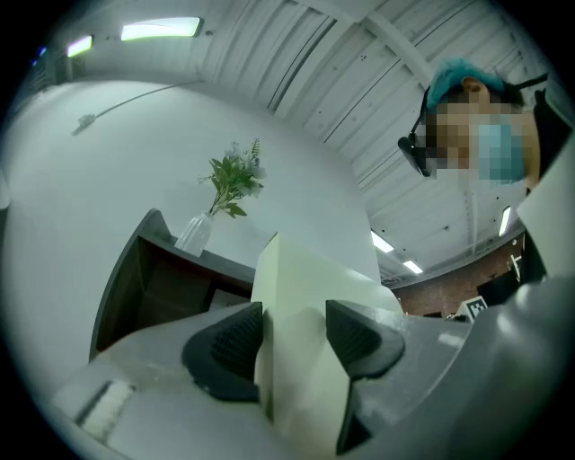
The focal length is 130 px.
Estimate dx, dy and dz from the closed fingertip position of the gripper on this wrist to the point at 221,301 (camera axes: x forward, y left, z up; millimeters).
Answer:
(168, 172, -105)

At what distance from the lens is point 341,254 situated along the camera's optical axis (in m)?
0.603

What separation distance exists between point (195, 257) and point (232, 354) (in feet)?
0.608

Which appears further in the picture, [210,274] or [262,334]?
[210,274]

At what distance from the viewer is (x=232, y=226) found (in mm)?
394

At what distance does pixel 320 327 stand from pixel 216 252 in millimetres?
321

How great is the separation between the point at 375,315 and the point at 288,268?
81 mm

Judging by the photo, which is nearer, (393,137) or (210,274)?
(210,274)

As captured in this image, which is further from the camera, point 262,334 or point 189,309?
point 189,309

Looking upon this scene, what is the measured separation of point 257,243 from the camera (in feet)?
1.360

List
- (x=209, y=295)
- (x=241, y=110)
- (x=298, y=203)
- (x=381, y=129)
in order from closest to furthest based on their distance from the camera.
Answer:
(x=209, y=295)
(x=298, y=203)
(x=241, y=110)
(x=381, y=129)

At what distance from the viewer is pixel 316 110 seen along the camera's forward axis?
1.097m

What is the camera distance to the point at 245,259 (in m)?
0.371

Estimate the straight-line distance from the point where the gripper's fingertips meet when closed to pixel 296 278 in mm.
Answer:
18

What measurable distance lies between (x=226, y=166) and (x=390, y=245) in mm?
2593

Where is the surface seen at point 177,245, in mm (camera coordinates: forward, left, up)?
(238, 243, -26)

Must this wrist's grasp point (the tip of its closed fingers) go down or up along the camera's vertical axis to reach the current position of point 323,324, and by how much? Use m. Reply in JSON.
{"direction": "down", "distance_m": 0.035}

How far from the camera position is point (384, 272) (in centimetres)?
367.0

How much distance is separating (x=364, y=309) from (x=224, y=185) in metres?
0.357

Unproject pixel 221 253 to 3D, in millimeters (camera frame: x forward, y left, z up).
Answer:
(342, 190, -55)

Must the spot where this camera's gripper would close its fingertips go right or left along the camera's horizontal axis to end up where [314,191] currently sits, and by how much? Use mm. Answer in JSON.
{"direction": "right", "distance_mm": 117}

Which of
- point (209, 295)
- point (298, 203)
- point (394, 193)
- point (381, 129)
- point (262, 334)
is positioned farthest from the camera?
point (394, 193)

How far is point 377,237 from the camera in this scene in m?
1.907

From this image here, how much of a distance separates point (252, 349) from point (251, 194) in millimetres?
337

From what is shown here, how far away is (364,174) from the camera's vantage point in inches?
62.80

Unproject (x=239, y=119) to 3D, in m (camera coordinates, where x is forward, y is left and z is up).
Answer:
(0.732, 0.357, 0.789)

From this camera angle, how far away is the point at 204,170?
427 mm
